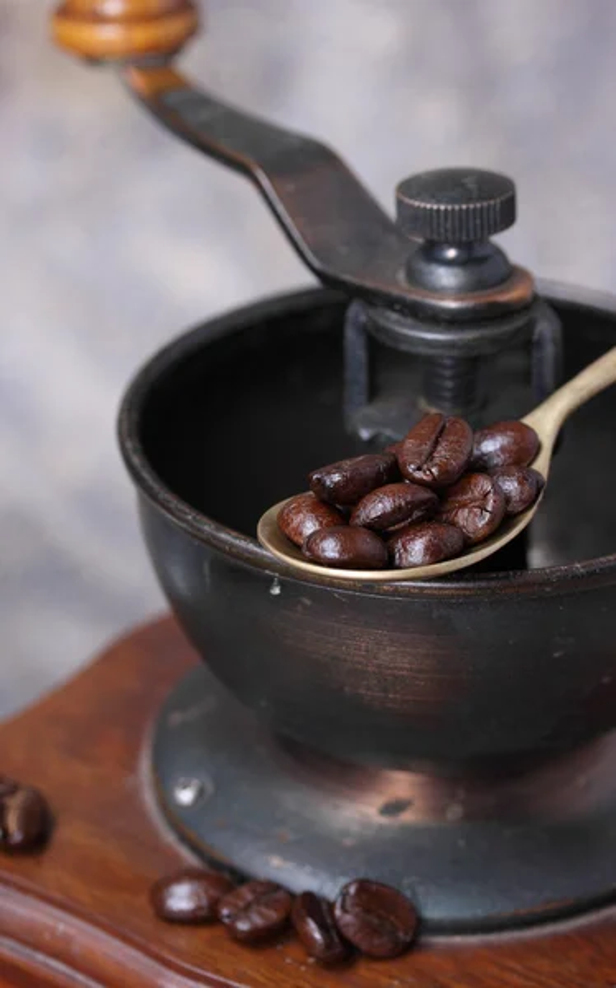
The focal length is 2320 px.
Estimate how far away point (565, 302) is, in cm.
36.9
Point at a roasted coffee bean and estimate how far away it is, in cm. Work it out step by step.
Pixel: (353, 478)
Opposite edges: (312, 489), (396, 465)
Size in pixels = sqrt((396 - 312)^2 + (489 - 465)^2) = 87 px
Actual size ≈ 1.2 cm
Depth = focal length * actual size / size in pixels = 2320 * 1.2 / 87 = 32.0 cm
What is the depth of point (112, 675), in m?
0.394
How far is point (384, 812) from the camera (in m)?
0.344
